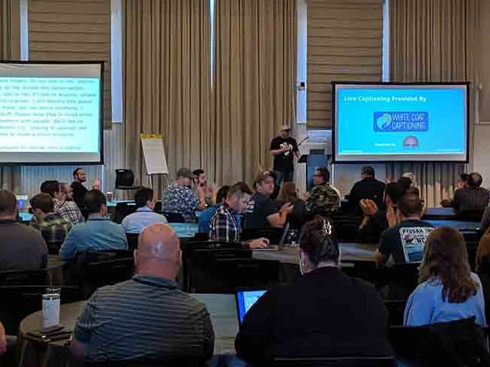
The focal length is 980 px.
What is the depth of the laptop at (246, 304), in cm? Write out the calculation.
Edges: (265, 290), (239, 324)
True size: about 18.7 cm
Size in the image = sqrt((265 - 239)^2 + (324 - 290)^2) = 43 px
Depth = focal length * true size / size in the image = 980 * 18.7 / 43 = 426.2 cm
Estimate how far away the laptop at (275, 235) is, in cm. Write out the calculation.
Edges: (263, 232), (287, 232)
True size: about 17.4 cm
Size in the image = 287 - 263 = 24 px
Depth = focal length * true size / size in the image = 980 * 17.4 / 24 = 710.5 cm
